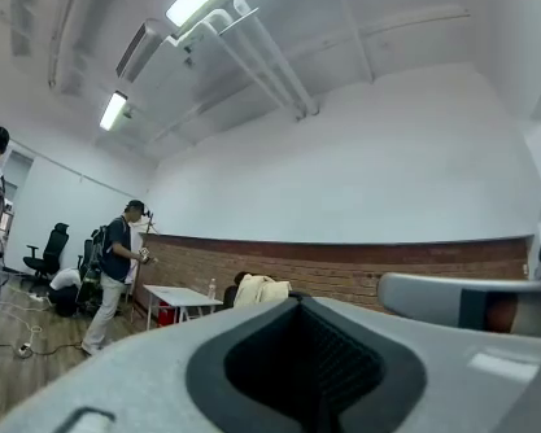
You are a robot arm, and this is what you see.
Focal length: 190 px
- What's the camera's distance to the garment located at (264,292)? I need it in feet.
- 1.9 feet
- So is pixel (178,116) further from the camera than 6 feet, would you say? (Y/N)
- Y
